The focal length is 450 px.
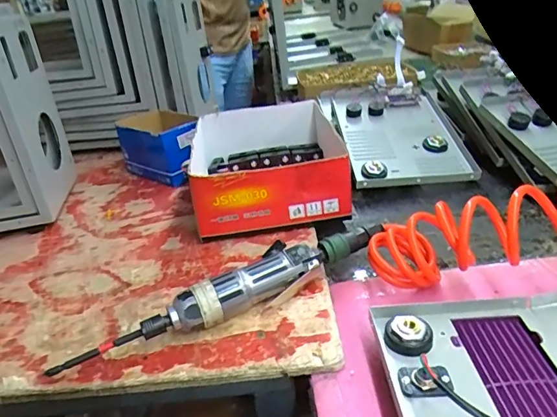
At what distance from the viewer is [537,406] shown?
32.4 centimetres

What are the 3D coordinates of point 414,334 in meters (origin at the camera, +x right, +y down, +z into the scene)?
(0.111, 0.103, 0.369)

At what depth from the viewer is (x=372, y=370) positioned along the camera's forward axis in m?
0.383

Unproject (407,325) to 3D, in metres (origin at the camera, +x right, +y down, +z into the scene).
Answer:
(0.107, 0.097, 0.376)

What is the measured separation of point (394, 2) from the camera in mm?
2485

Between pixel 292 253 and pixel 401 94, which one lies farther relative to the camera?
pixel 401 94

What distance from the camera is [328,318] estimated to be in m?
0.432

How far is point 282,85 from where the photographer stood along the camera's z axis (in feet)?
4.156

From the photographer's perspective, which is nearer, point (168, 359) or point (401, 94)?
point (168, 359)

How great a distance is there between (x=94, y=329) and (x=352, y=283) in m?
0.272

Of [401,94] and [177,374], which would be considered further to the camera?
[401,94]

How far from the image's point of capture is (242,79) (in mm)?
1731

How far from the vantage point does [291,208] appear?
0.563 m

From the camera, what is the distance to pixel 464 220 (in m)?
0.404

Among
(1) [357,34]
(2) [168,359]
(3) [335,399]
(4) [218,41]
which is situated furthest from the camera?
(1) [357,34]

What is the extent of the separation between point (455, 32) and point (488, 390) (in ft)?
4.590

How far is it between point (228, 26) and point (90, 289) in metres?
1.203

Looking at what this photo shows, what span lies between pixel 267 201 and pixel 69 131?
629mm

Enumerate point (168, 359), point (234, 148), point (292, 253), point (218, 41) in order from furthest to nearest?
point (218, 41) → point (234, 148) → point (292, 253) → point (168, 359)

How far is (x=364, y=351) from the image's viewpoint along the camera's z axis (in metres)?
0.401

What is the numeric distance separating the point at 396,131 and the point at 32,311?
606 mm

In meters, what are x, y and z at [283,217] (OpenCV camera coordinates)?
(0.006, 0.011, 0.570)

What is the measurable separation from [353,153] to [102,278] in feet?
1.366
